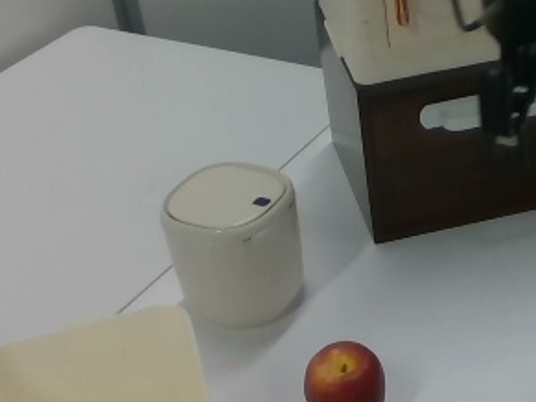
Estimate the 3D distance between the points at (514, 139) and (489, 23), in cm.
10.3
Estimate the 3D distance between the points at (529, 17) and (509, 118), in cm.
8.6
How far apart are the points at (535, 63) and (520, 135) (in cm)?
6.3
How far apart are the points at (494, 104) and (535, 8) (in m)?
0.085
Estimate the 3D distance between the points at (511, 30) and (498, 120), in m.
0.077
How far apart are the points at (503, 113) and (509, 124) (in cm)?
1.5
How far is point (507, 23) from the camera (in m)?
0.913
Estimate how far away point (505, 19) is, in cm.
91.1
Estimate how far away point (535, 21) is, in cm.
90.7
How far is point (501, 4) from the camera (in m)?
0.905
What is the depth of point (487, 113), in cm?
93.9
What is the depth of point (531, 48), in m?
0.940
